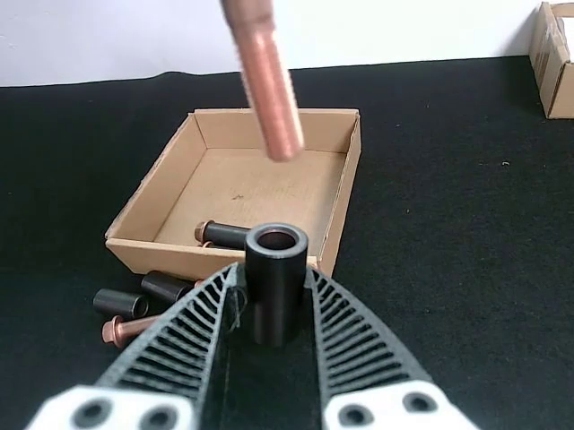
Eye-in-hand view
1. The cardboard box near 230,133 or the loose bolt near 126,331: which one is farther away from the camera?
The cardboard box
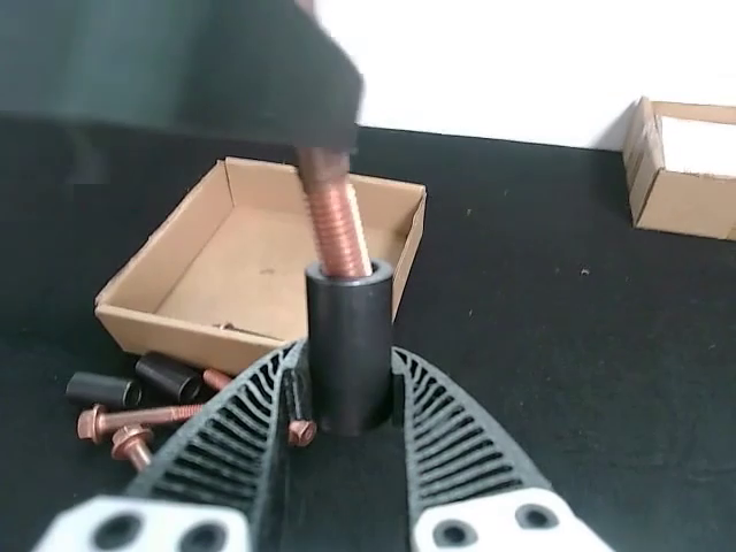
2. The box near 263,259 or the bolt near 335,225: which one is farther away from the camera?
The box
